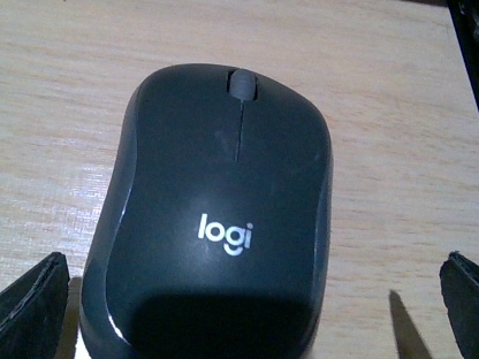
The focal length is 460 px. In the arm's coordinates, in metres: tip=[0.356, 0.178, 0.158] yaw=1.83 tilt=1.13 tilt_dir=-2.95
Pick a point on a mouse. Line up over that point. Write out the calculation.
Mouse: at (204, 287)
Spot straight below the gripper: (249, 271)
Offset right in the picture ≈ -0.011 m
Offset up in the picture ≈ -0.006 m
Picture right, in the arm's axes = (cos(yaw), sin(yaw)) = (cos(1.83), sin(1.83)) = (-0.256, 0.967)
Picture up, in the arm's axes = (-sin(yaw), cos(yaw)) = (-0.967, -0.256)
Move = offset right × picture right + offset up × picture up = -0.011 × (-0.256, 0.967) + (-0.006) × (-0.967, -0.256) = (0.009, -0.009) m
New position = tip + move = (0.356, 0.178) + (0.009, -0.009) = (0.365, 0.169) m
Distance to move = √(0.009² + (-0.009)²) = 0.013 m
Lined up to begin with (within 0.02 m)? 0.013 < 0.02, so yes
